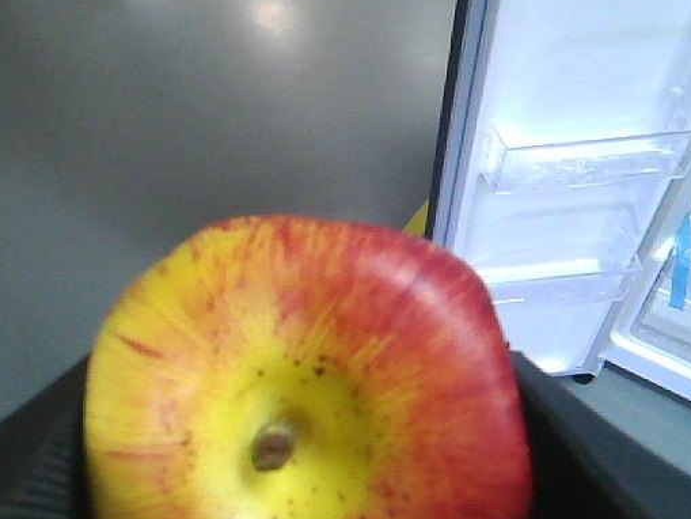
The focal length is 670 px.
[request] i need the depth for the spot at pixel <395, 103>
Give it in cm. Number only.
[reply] 216.0
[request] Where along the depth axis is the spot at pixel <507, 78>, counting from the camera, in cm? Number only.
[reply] 83.6
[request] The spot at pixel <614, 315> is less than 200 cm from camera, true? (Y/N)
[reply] Y
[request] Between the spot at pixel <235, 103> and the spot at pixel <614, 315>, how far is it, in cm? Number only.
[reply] 138.0
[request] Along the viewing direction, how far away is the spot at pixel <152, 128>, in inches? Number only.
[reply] 82.1
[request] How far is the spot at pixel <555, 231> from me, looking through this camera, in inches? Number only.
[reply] 42.7
